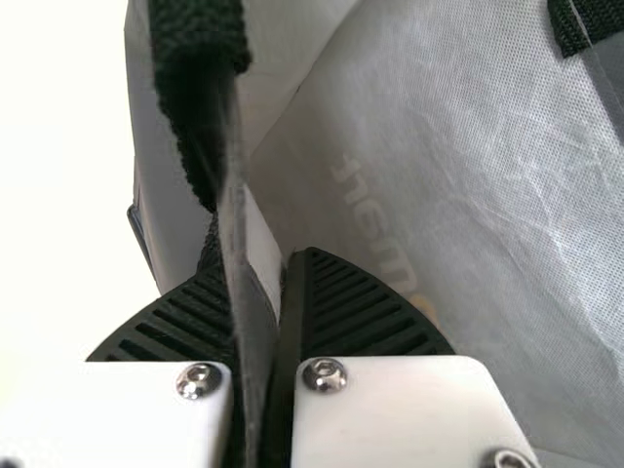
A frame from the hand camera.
What is the depth value of the spot at (x=51, y=76), in inches? Digits only. 16.1
I want to know how far the spot at (x=80, y=85) is from the camera. Use inches. Digits only. 16.5
What depth does the camera see the spot at (x=128, y=244) at, in inches? Digits only. 15.7
what's the real distance the spot at (x=19, y=107) to the spot at (x=80, y=85)
Use inches. Digits only. 2.6
distance camera the spot at (x=37, y=92)
Use inches. Digits only. 15.6
The spot at (x=77, y=121) from the spot at (x=37, y=92), distance, in inches? Digits only. 1.8
